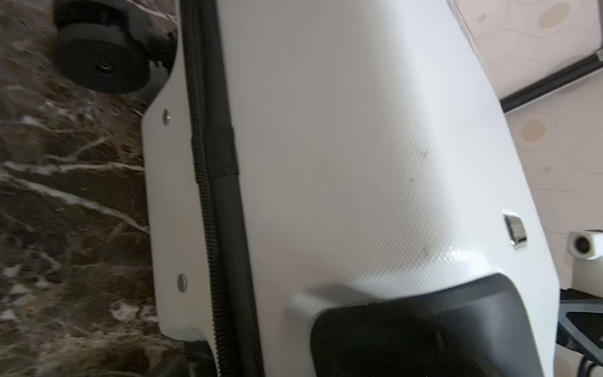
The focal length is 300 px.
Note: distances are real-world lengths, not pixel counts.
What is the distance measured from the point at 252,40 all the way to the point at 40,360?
0.206 metres

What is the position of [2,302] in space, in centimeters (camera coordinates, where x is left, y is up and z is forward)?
(16.7, -6.0, 18.0)

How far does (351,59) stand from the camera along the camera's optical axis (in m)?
0.111

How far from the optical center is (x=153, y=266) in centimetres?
23.5

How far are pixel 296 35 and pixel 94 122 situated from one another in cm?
19.3

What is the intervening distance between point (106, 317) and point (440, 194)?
0.732ft

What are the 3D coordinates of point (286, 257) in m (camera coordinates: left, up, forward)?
(0.005, -0.026, 0.117)

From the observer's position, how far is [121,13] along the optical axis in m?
0.208

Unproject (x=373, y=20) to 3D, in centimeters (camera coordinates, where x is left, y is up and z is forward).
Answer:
(-2.7, 5.8, 11.0)

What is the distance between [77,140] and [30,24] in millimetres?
86

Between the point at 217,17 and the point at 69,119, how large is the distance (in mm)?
147

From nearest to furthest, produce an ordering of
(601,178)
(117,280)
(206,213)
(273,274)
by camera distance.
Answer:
1. (273,274)
2. (206,213)
3. (117,280)
4. (601,178)

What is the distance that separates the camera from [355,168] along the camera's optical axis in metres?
0.104

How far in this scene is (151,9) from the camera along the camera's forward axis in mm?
311

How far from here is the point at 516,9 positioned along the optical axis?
0.600 meters

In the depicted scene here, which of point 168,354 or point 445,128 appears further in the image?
point 168,354

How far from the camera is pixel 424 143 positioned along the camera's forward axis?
0.098 metres

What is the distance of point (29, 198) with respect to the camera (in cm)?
20.3

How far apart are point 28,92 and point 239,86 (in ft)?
0.568

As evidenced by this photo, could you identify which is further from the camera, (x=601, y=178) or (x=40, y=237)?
(x=601, y=178)

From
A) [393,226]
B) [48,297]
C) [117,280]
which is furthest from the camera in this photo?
[117,280]

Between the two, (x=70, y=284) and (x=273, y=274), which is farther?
(x=70, y=284)

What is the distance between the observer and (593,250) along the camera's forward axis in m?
0.329
